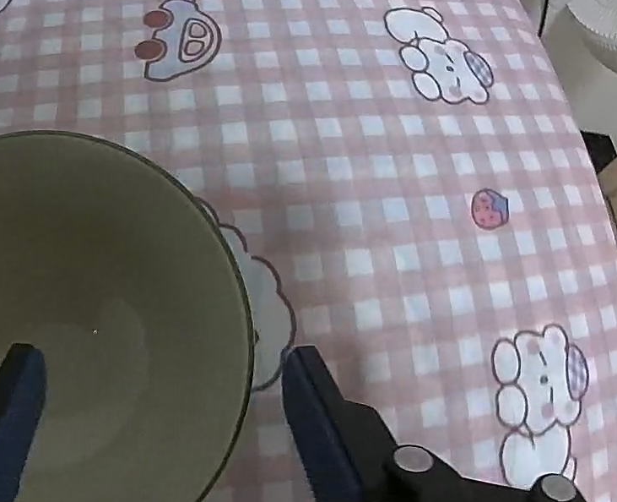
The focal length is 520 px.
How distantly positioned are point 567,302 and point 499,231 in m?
0.054

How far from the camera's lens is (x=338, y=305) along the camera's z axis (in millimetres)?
227

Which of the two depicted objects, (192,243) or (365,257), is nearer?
(192,243)

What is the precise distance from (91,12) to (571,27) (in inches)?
23.67

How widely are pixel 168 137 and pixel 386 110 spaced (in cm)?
11.7

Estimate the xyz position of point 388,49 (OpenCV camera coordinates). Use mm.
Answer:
(52, -116, 291)

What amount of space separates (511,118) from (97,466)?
0.915 ft

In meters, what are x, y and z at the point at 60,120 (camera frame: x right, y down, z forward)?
(-0.123, -0.066, 0.234)

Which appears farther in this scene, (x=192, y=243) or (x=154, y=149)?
(x=154, y=149)

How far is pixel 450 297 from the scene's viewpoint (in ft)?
0.787

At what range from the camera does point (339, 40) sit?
0.940 ft

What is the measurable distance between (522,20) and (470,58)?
8.0 centimetres

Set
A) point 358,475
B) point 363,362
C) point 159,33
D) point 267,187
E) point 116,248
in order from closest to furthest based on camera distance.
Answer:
point 358,475, point 116,248, point 363,362, point 267,187, point 159,33

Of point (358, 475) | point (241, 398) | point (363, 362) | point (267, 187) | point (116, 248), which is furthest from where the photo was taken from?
point (267, 187)

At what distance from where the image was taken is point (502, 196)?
0.877 feet

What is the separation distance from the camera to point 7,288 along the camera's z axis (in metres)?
0.148

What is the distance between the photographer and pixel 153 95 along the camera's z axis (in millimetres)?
249

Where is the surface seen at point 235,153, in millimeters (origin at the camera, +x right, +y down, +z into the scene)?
(-34, -47, 245)

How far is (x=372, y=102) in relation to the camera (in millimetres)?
273

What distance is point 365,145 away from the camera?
0.857 feet

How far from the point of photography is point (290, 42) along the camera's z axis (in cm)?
27.9

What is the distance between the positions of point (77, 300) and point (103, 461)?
5.3 centimetres

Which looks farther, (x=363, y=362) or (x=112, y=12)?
(x=112, y=12)
